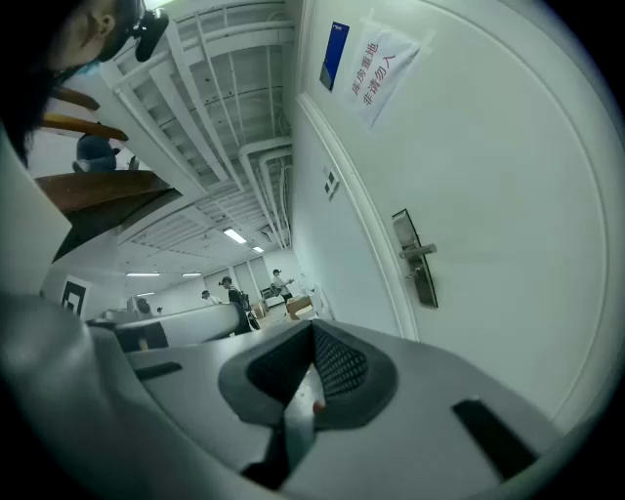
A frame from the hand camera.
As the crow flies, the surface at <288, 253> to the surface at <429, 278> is 3.7 metres.
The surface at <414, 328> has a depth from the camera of 0.5 metres.
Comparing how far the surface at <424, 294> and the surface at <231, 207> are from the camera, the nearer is the surface at <424, 294>.
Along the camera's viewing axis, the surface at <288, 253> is 4.0 metres out.
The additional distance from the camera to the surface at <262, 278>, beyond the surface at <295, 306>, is 0.5 metres.
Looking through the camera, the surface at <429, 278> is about 0.4 metres away.
